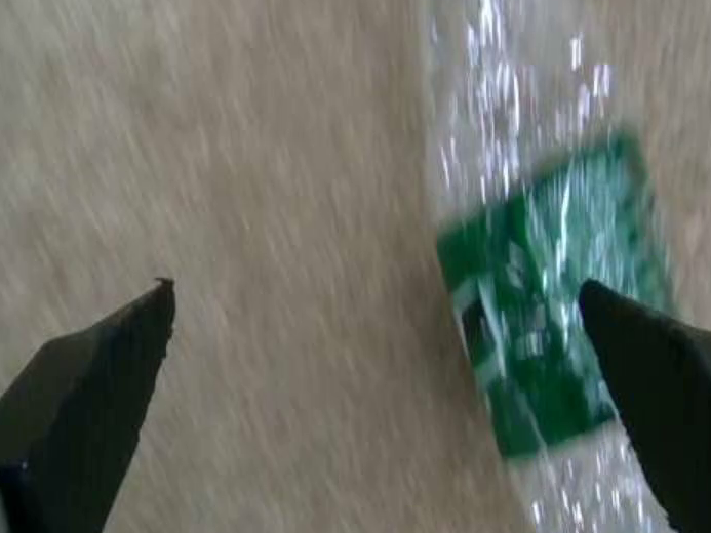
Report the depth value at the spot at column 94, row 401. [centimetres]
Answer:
It's about 8.7 cm away.
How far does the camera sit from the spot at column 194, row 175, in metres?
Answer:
0.218 m from the camera.
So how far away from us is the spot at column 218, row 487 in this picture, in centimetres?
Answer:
Estimated at 22.0 cm.
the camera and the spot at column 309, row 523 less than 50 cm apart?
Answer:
yes
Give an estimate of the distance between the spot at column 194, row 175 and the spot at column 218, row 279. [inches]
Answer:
Looks like 1.4 in.
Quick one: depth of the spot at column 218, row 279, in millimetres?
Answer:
The depth is 224 mm.
